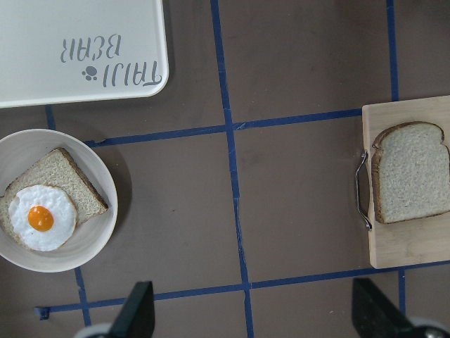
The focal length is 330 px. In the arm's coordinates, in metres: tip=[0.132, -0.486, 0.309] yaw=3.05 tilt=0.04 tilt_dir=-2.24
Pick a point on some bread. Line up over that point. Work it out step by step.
Bread: at (410, 158)
Where the gripper would land: (230, 193)
Gap right in the image ≈ 0.245 m
Gap up in the image ≈ 0.045 m
Image right, in the arm's axes = (cos(yaw), sin(yaw)) = (cos(3.05), sin(3.05)) = (-0.996, 0.091)
Image up, in the arm's axes = (-sin(yaw), cos(yaw)) = (-0.091, -0.996)
Move = gap right * image right + gap up * image up = 0.245 * (-0.996, 0.091) + 0.045 * (-0.091, -0.996) = (-0.248, -0.023) m
Goal = tip + move = (0.132, -0.486) + (-0.248, -0.023) = (-0.116, -0.509) m
Distance to move = sqrt((-0.248)^2 + (-0.023)^2) = 0.249 m
Already lined up (within 0.02 m)? 0.249 >= 0.02, so no
